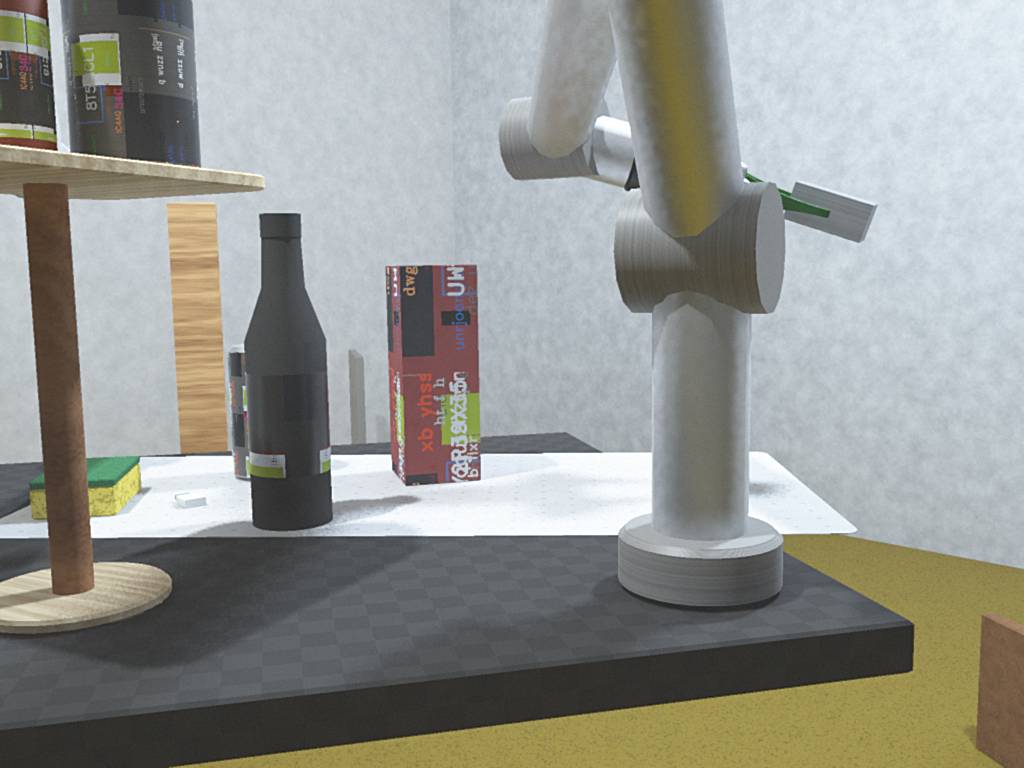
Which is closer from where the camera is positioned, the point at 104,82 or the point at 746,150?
the point at 104,82

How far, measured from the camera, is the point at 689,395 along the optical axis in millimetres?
541

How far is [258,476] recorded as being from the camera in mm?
713

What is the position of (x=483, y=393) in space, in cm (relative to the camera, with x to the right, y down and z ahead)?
(-15.1, 5.0, 514.9)

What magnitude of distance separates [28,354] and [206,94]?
1.312 m

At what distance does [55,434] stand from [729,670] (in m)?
0.387

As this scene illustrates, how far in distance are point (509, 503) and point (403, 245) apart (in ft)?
13.997

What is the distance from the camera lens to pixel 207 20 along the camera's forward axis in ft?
13.432

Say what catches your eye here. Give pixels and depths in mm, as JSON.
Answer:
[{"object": "box", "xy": [433, 373], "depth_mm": 848}, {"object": "plug", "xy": [190, 500], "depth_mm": 785}]

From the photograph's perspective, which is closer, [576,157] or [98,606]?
[98,606]

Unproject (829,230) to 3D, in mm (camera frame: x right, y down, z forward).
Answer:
(285, -138, 872)

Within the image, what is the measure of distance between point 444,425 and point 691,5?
1.555ft

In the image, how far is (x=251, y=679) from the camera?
45.6 cm

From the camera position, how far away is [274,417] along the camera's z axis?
0.702m

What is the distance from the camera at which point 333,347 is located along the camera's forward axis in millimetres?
4676

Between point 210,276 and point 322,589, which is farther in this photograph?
point 210,276

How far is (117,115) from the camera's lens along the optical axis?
1.798 feet

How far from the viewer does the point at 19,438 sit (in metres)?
3.674
